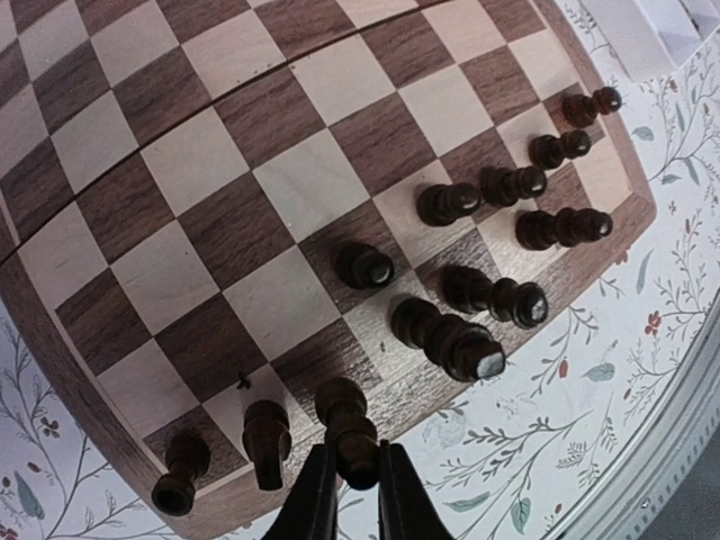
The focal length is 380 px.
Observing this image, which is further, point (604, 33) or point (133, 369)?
point (604, 33)

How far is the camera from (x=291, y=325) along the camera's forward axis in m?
0.130

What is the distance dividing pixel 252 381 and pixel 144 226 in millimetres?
66

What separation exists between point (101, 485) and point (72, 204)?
0.136 meters

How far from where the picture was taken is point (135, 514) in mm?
143

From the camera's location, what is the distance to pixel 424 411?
0.143 metres

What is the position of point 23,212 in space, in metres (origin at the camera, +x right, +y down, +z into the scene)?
(-0.127, -0.020, 0.107)

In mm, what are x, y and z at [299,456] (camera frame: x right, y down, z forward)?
(-22, 73, 133)

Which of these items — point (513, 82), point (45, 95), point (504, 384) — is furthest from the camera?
point (504, 384)

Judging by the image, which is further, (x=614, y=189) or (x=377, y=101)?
(x=614, y=189)

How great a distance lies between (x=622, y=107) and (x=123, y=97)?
26.6cm

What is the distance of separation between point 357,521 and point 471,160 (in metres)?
0.127

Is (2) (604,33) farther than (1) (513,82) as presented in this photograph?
Yes

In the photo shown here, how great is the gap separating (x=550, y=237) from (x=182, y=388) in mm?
147

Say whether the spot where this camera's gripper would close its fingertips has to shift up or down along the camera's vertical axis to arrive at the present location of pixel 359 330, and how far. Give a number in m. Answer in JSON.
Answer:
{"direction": "up", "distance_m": 0.029}

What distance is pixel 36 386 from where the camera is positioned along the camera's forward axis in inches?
5.20

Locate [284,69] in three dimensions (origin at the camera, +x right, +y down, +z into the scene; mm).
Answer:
(-26, -70, 125)

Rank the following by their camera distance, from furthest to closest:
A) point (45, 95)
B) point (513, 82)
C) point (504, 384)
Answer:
point (504, 384), point (513, 82), point (45, 95)

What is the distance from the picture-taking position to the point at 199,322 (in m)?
0.124

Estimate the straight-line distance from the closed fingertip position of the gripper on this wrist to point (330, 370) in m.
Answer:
0.043

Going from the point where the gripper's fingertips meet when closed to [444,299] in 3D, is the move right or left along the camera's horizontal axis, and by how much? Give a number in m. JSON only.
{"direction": "right", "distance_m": 0.032}

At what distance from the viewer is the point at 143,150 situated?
116 mm

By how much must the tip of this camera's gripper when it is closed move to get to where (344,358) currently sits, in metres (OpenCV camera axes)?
(-0.005, -0.018, 0.041)

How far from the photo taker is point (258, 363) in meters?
0.128

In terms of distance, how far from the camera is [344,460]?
0.081m

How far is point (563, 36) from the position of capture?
14.8 centimetres

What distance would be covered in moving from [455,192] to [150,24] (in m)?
0.131
